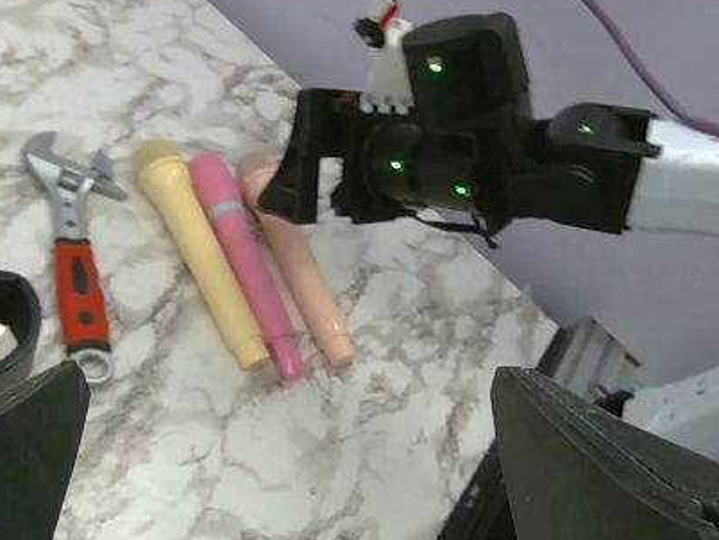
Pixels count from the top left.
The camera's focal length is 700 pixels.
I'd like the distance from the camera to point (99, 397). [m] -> 0.515 meters
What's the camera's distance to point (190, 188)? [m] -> 0.638 meters
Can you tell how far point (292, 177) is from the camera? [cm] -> 52.4 centimeters
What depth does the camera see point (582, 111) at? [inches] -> 17.5 inches
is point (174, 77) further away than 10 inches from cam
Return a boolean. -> true
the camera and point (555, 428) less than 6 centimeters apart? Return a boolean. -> false
